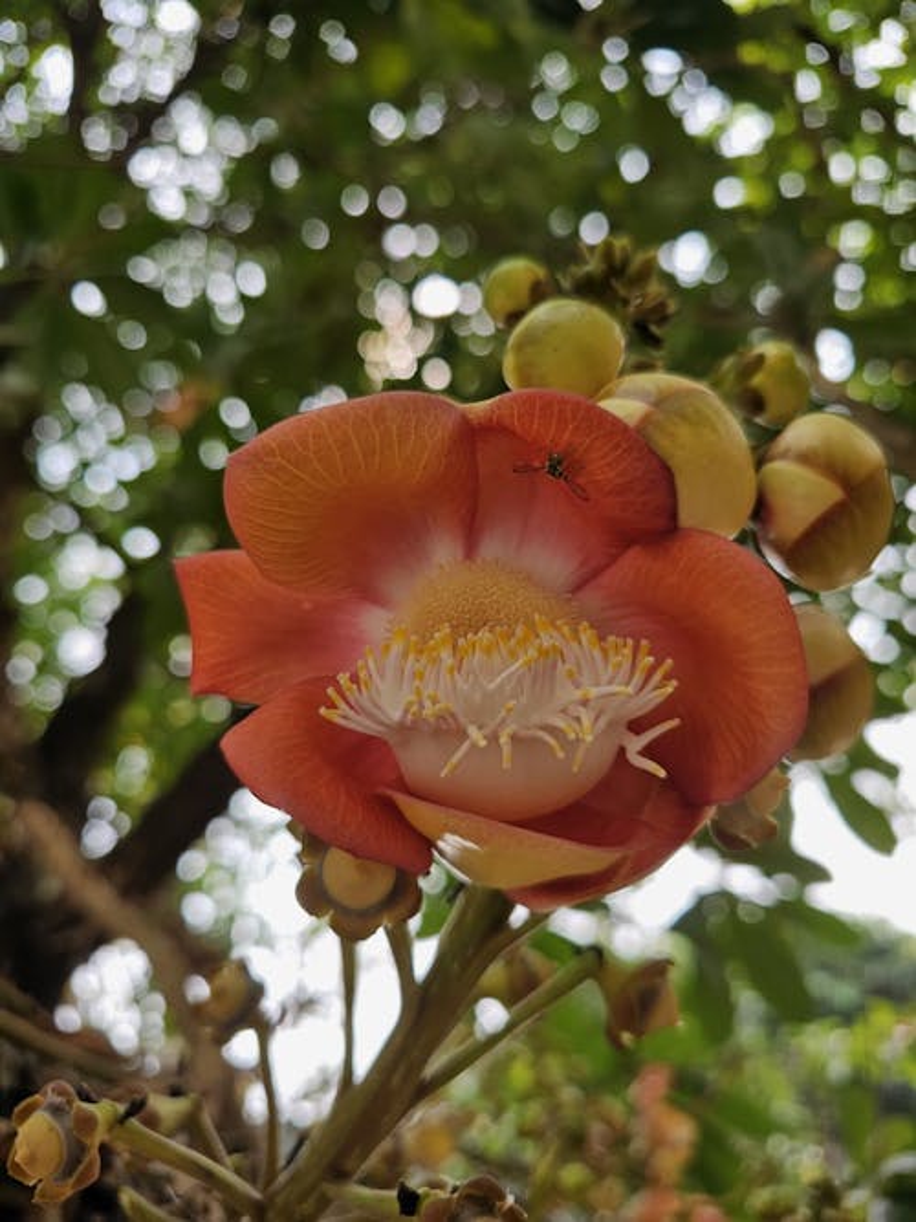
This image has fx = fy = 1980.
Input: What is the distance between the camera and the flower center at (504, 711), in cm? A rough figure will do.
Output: Its depth is about 31 centimeters.
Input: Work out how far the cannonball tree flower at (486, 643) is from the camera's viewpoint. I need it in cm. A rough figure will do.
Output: Somewhere near 32 centimeters.
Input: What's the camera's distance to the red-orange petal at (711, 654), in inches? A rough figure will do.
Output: Maybe 13 inches.
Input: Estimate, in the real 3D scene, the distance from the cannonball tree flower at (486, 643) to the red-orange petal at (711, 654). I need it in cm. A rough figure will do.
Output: 4 centimeters or so.
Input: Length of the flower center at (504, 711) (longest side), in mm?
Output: Around 57 millimeters, longest side.
